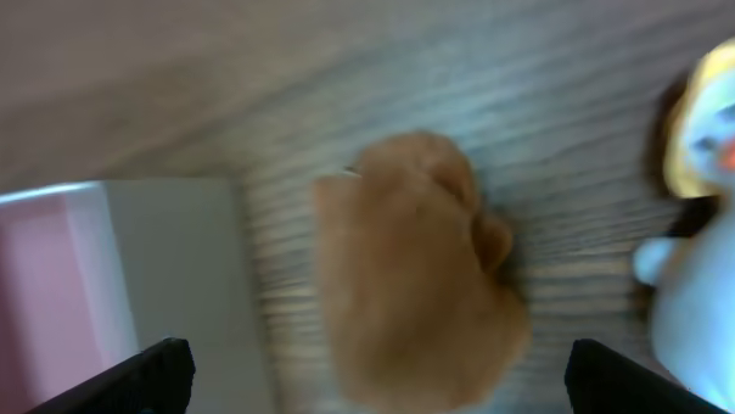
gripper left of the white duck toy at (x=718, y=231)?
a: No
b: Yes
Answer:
b: Yes
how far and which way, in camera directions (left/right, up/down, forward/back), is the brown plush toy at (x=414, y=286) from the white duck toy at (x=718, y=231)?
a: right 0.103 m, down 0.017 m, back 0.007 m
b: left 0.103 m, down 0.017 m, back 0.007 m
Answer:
b: left 0.103 m, down 0.017 m, back 0.007 m
